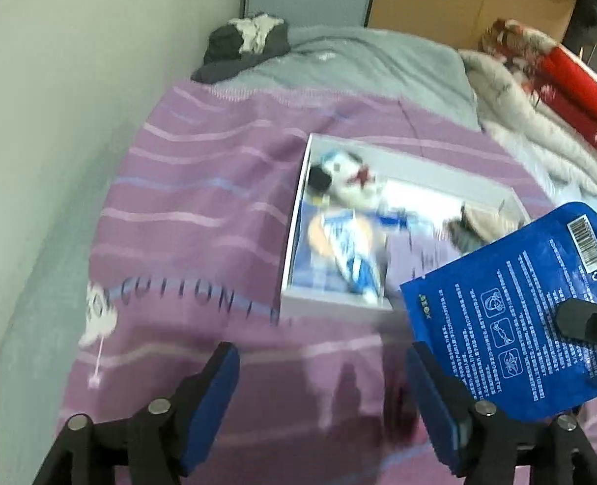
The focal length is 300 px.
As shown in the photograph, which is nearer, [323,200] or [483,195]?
[323,200]

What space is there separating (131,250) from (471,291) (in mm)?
215

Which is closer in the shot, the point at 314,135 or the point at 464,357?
the point at 464,357

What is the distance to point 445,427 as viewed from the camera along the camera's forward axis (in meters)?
0.064

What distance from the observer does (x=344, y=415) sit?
0.533 feet

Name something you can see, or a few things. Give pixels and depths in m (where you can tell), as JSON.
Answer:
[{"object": "white wall", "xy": [30, 142]}, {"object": "flat blue packet", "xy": [520, 311], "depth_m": 0.117}, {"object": "shallow white box", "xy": [293, 221]}, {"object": "purple striped bed cover", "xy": [207, 182], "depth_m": 0.263}, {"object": "grey pillow", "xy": [363, 65], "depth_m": 0.610}]

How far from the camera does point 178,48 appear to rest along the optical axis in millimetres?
542

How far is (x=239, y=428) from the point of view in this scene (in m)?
0.142

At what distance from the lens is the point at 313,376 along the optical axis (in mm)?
176

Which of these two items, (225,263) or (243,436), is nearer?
(243,436)

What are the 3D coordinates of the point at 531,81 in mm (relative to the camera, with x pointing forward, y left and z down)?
(551, -610, -460)

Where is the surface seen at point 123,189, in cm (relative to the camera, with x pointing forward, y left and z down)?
(23.8, 15.8, -5.1)

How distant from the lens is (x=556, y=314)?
0.102 meters

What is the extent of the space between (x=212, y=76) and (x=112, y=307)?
0.665 metres

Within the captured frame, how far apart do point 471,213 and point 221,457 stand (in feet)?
0.963

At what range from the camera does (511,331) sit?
11.7 centimetres

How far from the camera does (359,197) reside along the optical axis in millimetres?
272

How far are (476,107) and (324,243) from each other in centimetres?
81.0
